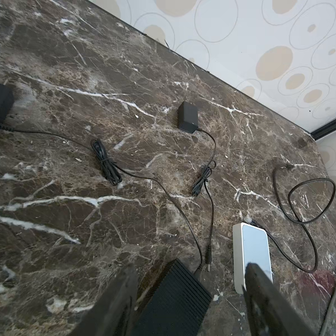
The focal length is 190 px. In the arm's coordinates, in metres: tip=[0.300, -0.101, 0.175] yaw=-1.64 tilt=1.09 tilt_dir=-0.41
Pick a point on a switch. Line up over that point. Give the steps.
Switch: at (174, 300)
Going straight down, the gripper lands at: (110, 281)
Gap right in the picture ≈ 0.073 m
Gap up in the picture ≈ -0.018 m
Picture right, in the arm's axes = (cos(yaw), sin(yaw)) = (cos(-1.64), sin(-1.64)) = (-0.069, -0.998)
Picture up, in the arm's axes = (-sin(yaw), cos(yaw)) = (0.998, -0.069)
Move = gap right × picture right + gap up × picture up = 0.073 × (-0.069, -0.998) + (-0.018) × (0.998, -0.069) = (-0.023, -0.072) m
Goal = tip + move = (0.300, -0.101) + (-0.023, -0.072) = (0.277, -0.173) m
Length of the move = √((-0.023)² + (-0.072)²) = 0.076 m
Lined up before the move (within 0.02 m)? 0.076 ≥ 0.02, so no
